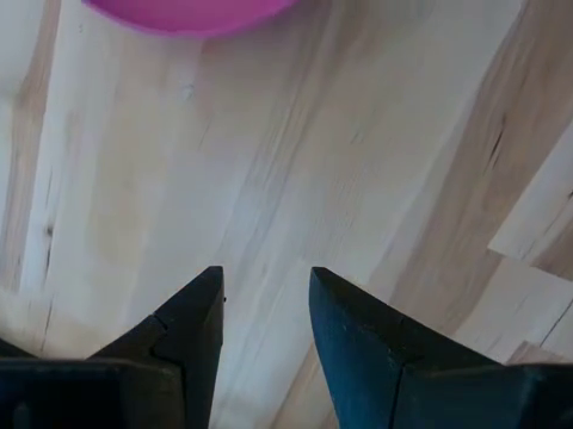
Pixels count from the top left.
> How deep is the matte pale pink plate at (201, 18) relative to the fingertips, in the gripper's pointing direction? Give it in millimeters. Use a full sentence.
Measured along the approach axis, the fingertips are short of the matte pale pink plate at (201, 18) by 107 mm.
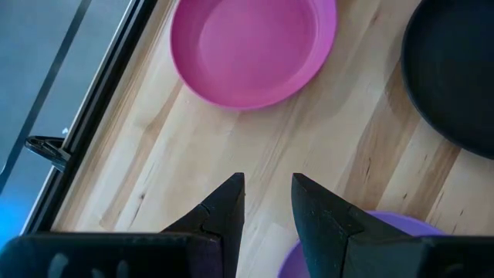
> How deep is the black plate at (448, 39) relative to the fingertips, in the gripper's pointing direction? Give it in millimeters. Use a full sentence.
Measured along the approach axis, the fingertips are short of the black plate at (448, 39) by 173 mm.
